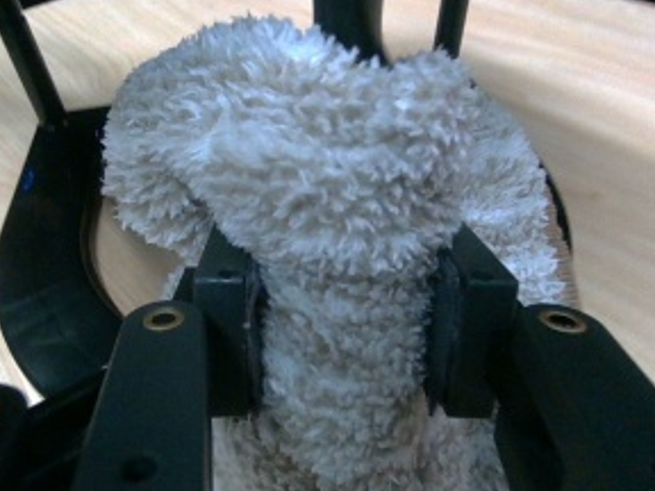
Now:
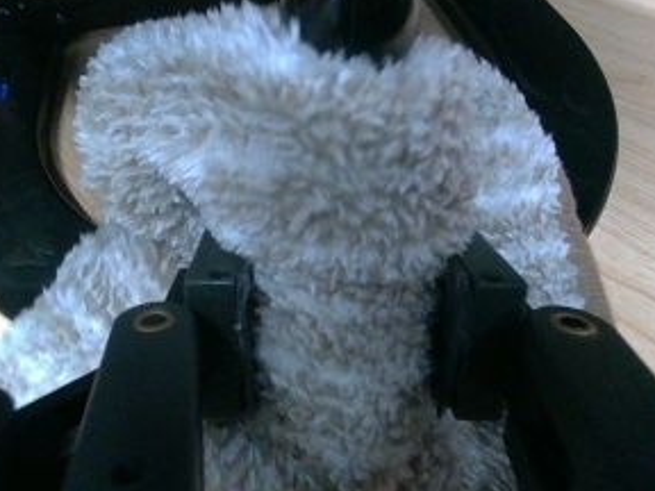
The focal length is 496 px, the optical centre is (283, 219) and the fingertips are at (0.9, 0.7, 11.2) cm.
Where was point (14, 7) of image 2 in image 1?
[59, 124]
